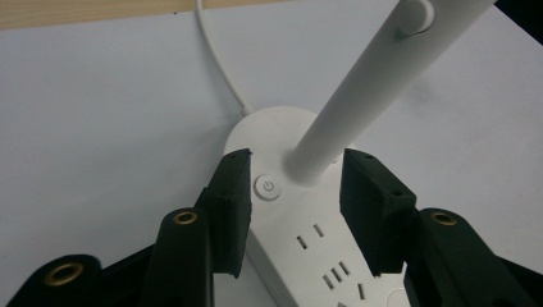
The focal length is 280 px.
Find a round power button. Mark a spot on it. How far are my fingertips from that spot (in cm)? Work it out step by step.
Where the fingertips would meet: pixel (295, 172), depth ~ 11.4 cm
Round power button: pixel (267, 183), depth ~ 16.1 cm
Forward = object depth - fingertip depth = 16.1 - 11.4 = 4.7 cm
Right of the fingertips ~ -1.2 cm
Down from the fingertips ~ 1.0 cm
Distance = sqrt(forward**2 + right**2 + down**2) = sqrt(4.7**2 + (-1.2)**2 + 1.0**2) = 5.0 cm
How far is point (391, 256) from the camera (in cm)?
7.7
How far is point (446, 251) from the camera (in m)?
0.057
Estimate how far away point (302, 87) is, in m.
0.259
